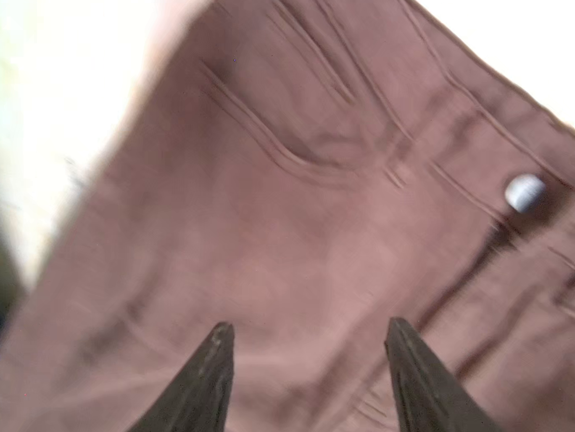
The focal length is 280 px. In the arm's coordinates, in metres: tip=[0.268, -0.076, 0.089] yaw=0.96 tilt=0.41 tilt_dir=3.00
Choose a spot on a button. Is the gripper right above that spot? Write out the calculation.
Button: at (526, 189)
Going straight down, the gripper lands at: (332, 261)
Offset right in the picture ≈ 0.104 m
Offset up in the picture ≈ 0.043 m
Picture right, in the arm's axes = (cos(yaw), sin(yaw)) = (cos(0.96), sin(0.96)) = (0.574, 0.819)
Picture up, in the arm's axes = (-sin(yaw), cos(yaw)) = (-0.819, 0.574)
Move = offset right * picture right + offset up * picture up = 0.104 * (0.574, 0.819) + 0.043 * (-0.819, 0.574) = (0.024, 0.110) m
Target = tip + move = (0.268, -0.076) + (0.024, 0.110) = (0.292, 0.034) m
Length of the move = sqrt(0.024^2 + 0.110^2) = 0.113 m
Lined up (within 0.02 m)? 0.113 >= 0.02, so no
